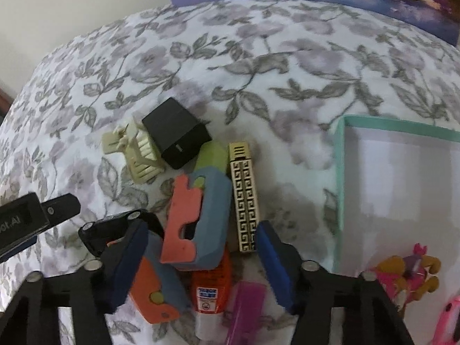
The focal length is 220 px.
(1) How far is the gold patterned lighter at (x=243, y=195) from where the picture was taken?
Solution: 0.144 metres.
(2) Check whether the width of the gold patterned lighter at (x=243, y=195) is under 0.036 metres.
Solution: Yes.
(3) Tell me how far into the scene the purple comb at (x=242, y=322) sits, measured from the camera.
Solution: 0.118 metres.
(4) If you measured straight from the black box at (x=176, y=133) to the black toy car at (x=115, y=227) with a ruler, what would you get?
Solution: 0.088 metres.
(5) Which is closer: the mint-rimmed white box at (x=341, y=186), the black box at (x=176, y=133)?
Solution: The mint-rimmed white box.
(6) Compute the depth of the orange tube at (x=212, y=286) in camera coordinates.
Solution: 0.126 metres.
(7) Find the real distance, not the image one, between the mint-rimmed white box at (x=341, y=186) and the orange tube at (x=212, y=286).
Solution: 0.107 metres.
